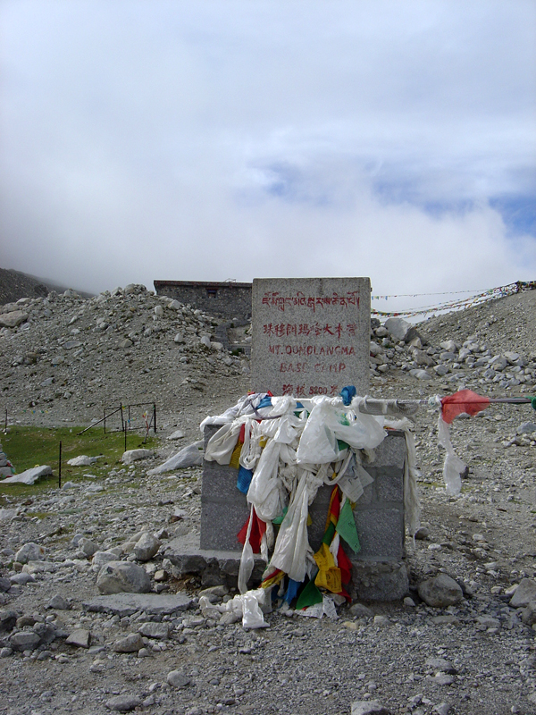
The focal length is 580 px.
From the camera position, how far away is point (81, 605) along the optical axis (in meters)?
4.55

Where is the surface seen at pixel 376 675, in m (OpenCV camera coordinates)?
(0.66, 1.94, 3.52)

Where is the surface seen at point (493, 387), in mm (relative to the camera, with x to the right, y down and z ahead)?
(7503, 995, 19188)

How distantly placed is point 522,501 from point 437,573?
149 inches

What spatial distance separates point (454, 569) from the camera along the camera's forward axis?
211 inches

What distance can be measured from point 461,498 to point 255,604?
500 cm

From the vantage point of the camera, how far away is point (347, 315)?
5895 millimetres

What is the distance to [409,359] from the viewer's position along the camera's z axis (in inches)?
901

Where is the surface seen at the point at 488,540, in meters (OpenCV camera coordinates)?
(2.41, 2.00, 6.32)

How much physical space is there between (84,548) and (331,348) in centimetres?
334

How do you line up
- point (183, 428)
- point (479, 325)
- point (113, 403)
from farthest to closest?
point (479, 325) > point (113, 403) > point (183, 428)

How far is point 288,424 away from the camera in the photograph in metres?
4.78

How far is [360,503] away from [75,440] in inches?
510

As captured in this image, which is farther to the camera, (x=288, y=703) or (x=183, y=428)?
(x=183, y=428)

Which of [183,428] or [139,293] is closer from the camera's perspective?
[183,428]

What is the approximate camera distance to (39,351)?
2484 centimetres

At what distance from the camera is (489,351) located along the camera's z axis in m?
22.5

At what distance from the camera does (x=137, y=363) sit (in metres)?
22.2

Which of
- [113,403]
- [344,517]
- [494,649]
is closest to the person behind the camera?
[494,649]

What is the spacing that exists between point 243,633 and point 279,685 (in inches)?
28.1

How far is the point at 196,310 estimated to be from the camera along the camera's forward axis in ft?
90.3

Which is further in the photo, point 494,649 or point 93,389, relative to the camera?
point 93,389

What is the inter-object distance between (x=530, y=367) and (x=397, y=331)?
6.44 metres
